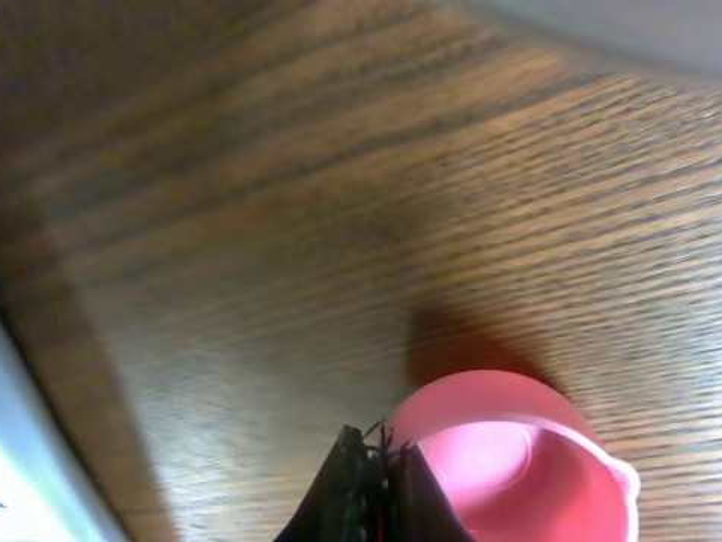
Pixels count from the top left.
Question: how far is the point at (640, 134) from the point at (673, 76) in real life
[centimetres] Digits only.
Answer: 1.0

Question: how far is the point at (268, 401) from the point at (614, 241) in real life
[centimetres] Digits only.
Answer: 8.6

Question: how far is the point at (515, 106) from the point at (500, 389) in real life
[centimetres] Digits only.
Answer: 5.2

Question: What distance is the point at (640, 134) from the camera at in centimetres? Digits only.
Answer: 7.8

